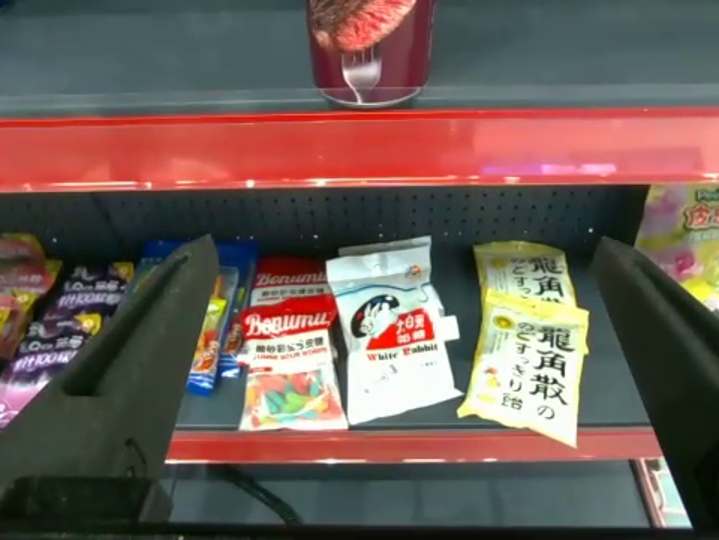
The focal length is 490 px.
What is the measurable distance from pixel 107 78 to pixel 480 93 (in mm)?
221

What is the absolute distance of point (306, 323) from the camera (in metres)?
0.618

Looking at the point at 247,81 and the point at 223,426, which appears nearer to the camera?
the point at 247,81

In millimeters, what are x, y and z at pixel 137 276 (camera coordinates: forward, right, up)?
(702, -315, -10)

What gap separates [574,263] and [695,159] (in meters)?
0.487

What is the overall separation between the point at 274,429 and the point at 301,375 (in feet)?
0.224

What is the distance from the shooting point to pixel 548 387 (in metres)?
0.574

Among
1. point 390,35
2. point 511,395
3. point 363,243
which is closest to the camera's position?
point 390,35

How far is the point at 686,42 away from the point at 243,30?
0.938ft

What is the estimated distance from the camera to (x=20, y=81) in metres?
0.301

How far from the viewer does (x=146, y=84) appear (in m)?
0.290

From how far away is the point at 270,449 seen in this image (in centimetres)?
58.2

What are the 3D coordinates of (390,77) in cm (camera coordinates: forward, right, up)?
(24.7, 1.5, 9.6)

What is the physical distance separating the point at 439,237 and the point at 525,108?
0.480 meters

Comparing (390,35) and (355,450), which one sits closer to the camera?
(390,35)

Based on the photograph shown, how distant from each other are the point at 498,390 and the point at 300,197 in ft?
1.201

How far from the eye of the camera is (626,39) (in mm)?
305

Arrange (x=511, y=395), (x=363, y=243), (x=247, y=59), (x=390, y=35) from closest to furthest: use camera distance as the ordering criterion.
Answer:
(x=390, y=35), (x=247, y=59), (x=511, y=395), (x=363, y=243)

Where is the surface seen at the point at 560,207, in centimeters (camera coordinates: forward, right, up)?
(70.1, 28.7, 8.8)

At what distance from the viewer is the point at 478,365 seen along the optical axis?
1.973 ft

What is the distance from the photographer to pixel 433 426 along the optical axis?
57.3 centimetres

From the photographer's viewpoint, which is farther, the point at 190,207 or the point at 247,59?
the point at 190,207

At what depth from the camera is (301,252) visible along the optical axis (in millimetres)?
759
